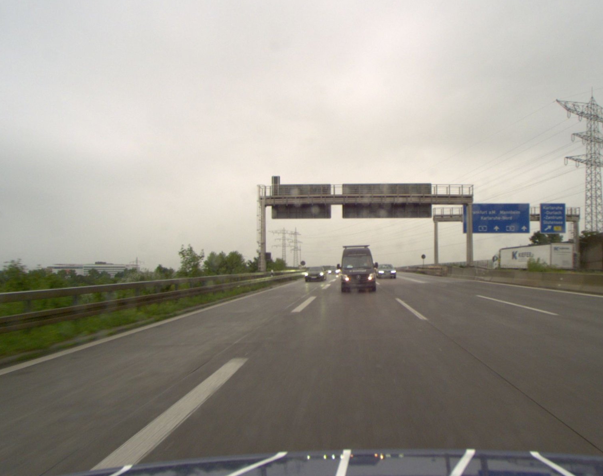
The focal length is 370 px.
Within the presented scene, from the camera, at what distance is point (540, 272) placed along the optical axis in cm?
2009

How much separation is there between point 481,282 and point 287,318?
61.5 feet

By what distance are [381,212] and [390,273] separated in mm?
7579

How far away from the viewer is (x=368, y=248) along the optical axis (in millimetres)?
24093

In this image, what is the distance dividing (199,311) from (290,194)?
2441 centimetres

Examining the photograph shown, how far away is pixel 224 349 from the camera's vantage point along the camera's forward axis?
758 centimetres

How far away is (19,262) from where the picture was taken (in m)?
20.2

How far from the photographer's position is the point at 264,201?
36.9 metres

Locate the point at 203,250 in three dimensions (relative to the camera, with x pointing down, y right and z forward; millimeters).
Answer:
(905, -6619, 26608)

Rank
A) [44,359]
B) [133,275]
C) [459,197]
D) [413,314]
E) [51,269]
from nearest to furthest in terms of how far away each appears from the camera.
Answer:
[44,359]
[413,314]
[51,269]
[459,197]
[133,275]

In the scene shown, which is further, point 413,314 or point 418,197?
point 418,197

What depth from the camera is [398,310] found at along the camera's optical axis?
39.3 feet

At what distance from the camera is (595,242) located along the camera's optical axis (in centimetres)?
4313

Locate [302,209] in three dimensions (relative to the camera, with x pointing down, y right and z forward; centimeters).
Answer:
(-281, 39, 3756)

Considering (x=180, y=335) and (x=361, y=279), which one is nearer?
(x=180, y=335)

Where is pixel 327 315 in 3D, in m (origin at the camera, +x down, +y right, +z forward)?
(2.51, 0.91, 11.62)

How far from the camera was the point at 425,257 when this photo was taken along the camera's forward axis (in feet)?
191

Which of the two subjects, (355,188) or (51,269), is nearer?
(51,269)

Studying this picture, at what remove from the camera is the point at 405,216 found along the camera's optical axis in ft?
119

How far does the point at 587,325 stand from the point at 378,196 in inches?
1130

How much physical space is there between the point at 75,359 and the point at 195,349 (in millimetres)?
2114

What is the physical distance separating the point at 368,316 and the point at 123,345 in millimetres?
6488

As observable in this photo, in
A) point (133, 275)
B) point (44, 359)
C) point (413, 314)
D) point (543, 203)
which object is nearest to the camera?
point (44, 359)
